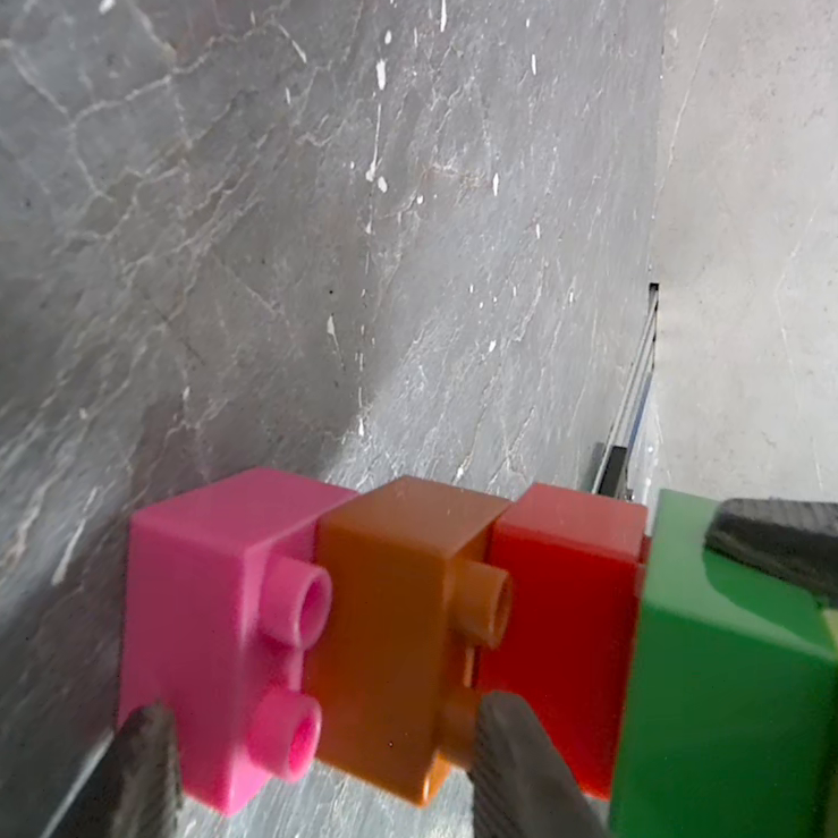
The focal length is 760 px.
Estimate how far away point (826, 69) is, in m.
0.577
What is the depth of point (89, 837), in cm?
7.4
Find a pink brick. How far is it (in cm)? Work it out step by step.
Position in the image: (225, 586)
Opposite edges: (125, 623), (304, 650)
Size in pixels = sqrt((304 - 125)^2 + (650 - 623)^2) = 181 px
True size ≈ 2.3 cm
Distance from the camera = focal length * true size / size in pixels = 760 * 2.3 / 181 = 9.7 cm
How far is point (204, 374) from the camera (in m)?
0.111
